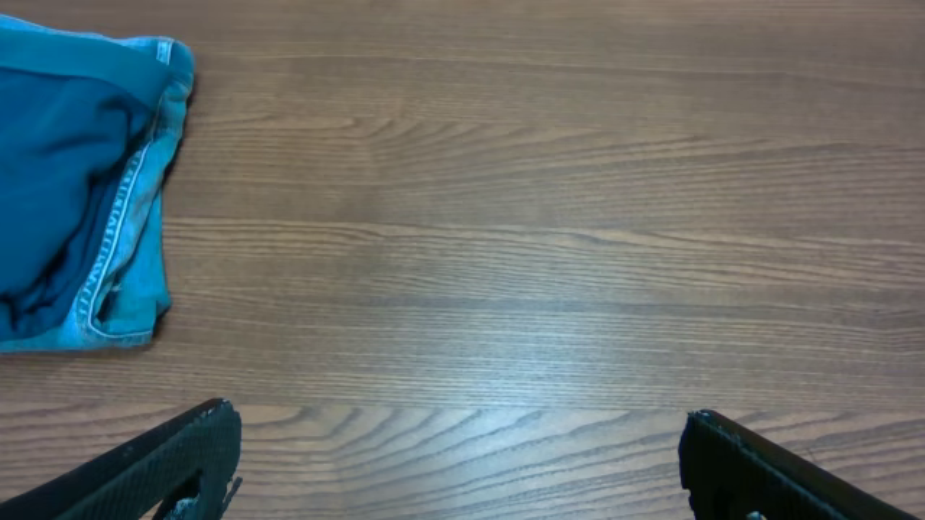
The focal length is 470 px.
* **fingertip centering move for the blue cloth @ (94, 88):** Left: 28 centimetres, then up: 3 centimetres
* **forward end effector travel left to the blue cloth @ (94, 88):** 30 centimetres
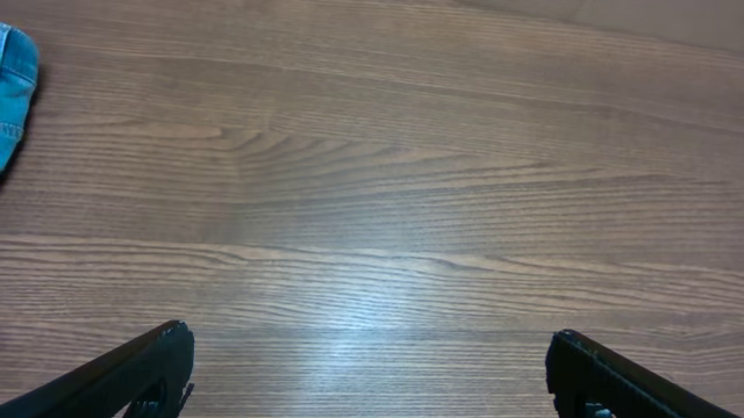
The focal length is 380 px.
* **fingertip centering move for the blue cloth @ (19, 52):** Left: 30 centimetres, then up: 5 centimetres
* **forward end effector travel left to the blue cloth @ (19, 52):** 28 centimetres
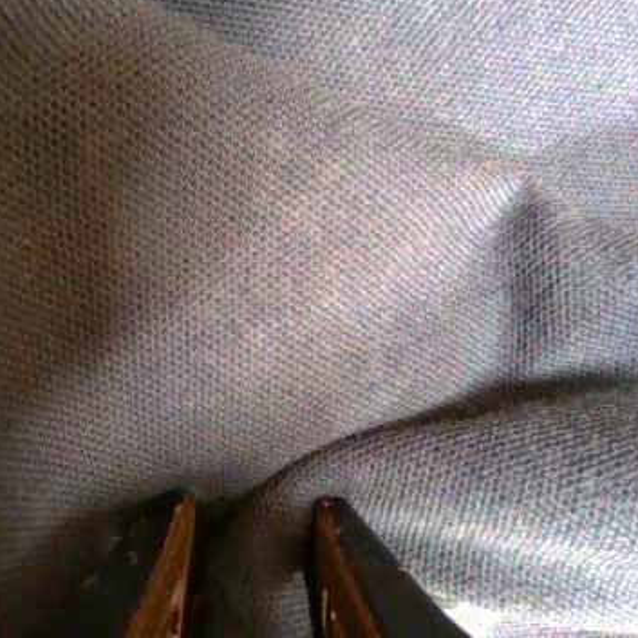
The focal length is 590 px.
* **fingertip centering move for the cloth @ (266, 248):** Right: 0 centimetres, then up: 5 centimetres
